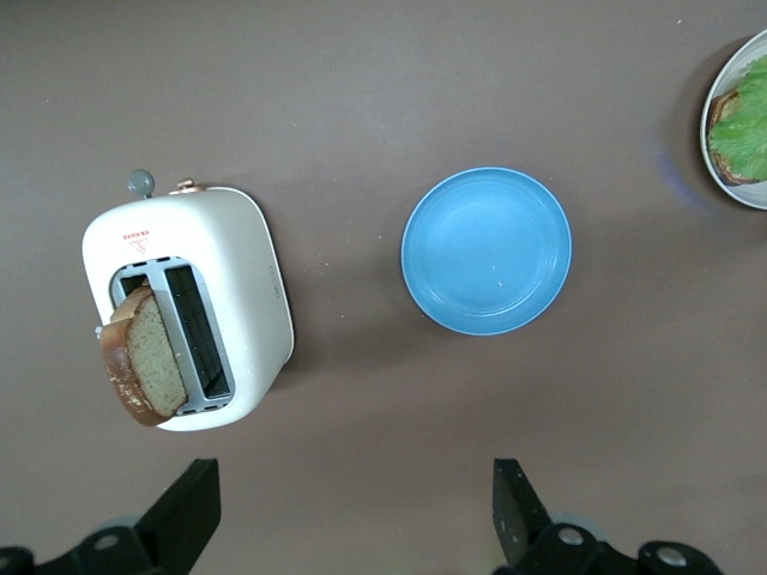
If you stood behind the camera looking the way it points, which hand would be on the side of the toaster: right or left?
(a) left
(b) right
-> a
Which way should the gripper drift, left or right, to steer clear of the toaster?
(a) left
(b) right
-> b
